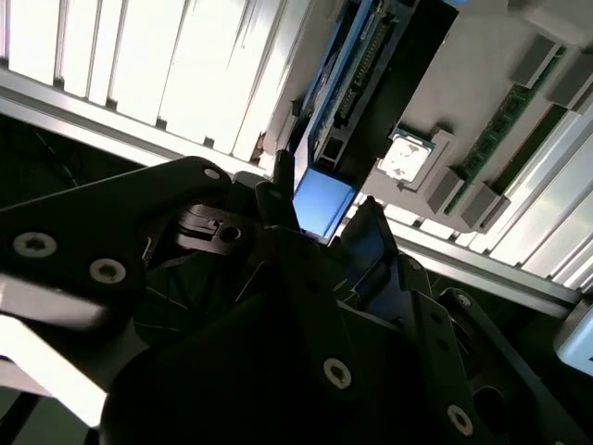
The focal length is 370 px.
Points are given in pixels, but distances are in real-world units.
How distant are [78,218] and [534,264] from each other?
1.326 ft

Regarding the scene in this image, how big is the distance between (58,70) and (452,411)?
0.326 metres

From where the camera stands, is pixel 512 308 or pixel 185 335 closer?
pixel 185 335

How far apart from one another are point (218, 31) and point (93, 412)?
25.8 centimetres

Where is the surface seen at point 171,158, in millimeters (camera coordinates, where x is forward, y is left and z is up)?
(307, 104, 53)

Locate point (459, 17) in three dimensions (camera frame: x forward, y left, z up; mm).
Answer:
(248, -112, 139)

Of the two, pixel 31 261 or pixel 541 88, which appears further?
pixel 541 88

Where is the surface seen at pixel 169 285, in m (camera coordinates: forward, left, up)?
(1.419, 0.490, -0.249)

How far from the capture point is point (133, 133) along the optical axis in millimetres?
296

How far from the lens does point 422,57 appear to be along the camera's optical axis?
0.124m

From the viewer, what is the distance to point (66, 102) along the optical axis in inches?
11.10

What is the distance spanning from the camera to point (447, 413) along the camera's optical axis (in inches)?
2.65

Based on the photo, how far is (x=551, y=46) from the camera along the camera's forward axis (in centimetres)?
23.8

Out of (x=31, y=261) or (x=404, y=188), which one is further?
(x=404, y=188)

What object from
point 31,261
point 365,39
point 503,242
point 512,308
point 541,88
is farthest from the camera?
point 512,308

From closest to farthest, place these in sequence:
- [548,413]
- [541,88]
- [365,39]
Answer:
[548,413]
[365,39]
[541,88]

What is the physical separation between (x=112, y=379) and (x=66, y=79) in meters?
0.290

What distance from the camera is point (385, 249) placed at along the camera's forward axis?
0.411ft

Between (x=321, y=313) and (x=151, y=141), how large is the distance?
269mm

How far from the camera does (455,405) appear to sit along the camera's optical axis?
0.070 metres

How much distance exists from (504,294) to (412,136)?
217 millimetres

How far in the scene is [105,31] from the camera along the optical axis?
25.9cm

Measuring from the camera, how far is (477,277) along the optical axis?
368 millimetres
